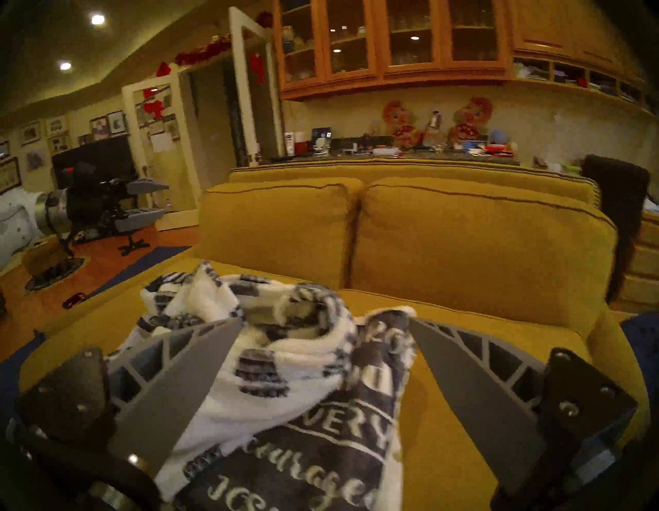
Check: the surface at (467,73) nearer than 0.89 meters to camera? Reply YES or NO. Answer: NO.
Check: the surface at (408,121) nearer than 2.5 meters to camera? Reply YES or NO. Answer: YES.
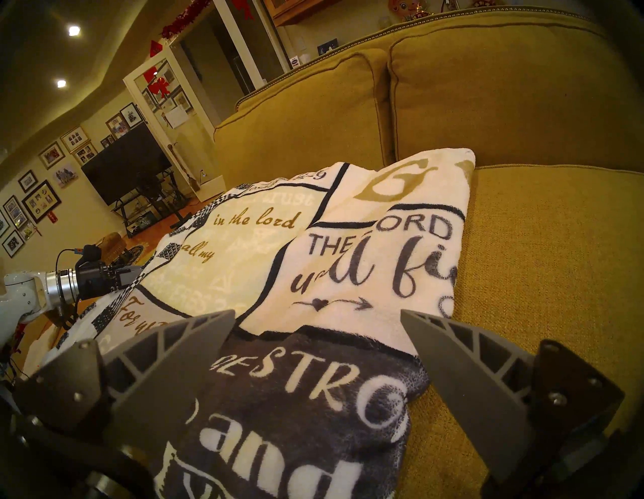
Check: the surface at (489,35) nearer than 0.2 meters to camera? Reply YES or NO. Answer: NO.
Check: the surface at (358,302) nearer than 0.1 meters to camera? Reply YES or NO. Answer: NO.
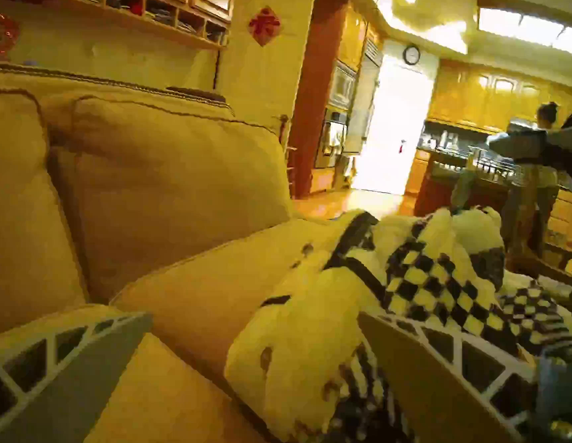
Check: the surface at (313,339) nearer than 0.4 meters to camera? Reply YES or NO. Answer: YES.
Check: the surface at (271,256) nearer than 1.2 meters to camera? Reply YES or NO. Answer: YES.
